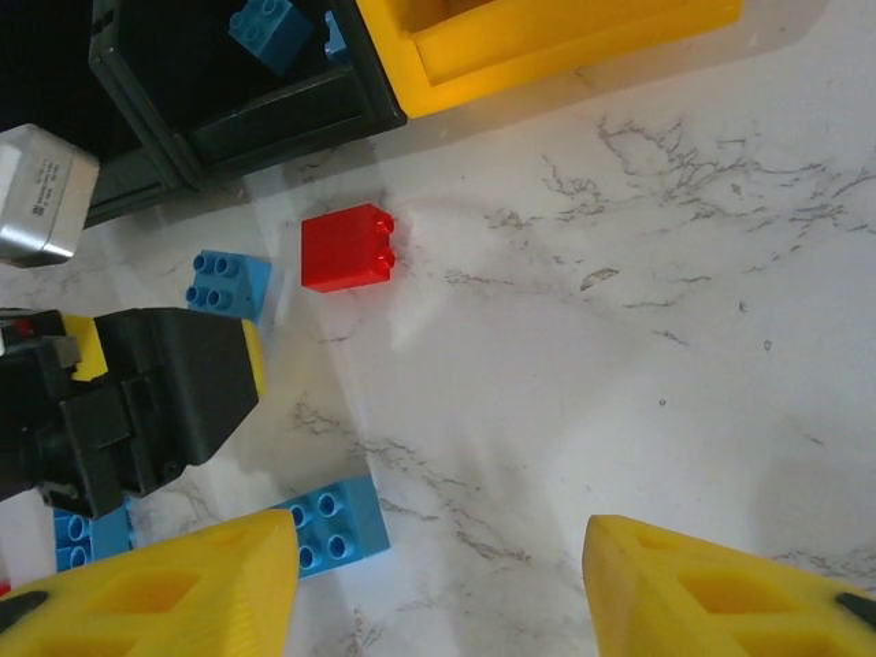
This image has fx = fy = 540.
**Question:** wrist cam: the yellow bin at (452, 54) above or below the jaws' center line, how far
**Answer:** Jog 3 in up.

**Question:** Can you confirm the red lego at (348, 253) lies to the right of the end effector? Write 1 for yes and 0 for no.
**Answer:** 0

**Question:** fingertips to the studs-up blue lego at (268, 28) under 19 in? Write 1 for yes and 0 for no.
**Answer:** 1

**Question:** How far forward must the end effector still travel before its fingertips draw even with the yellow bin at (452, 54)?
**Answer:** Approx. 6 in.

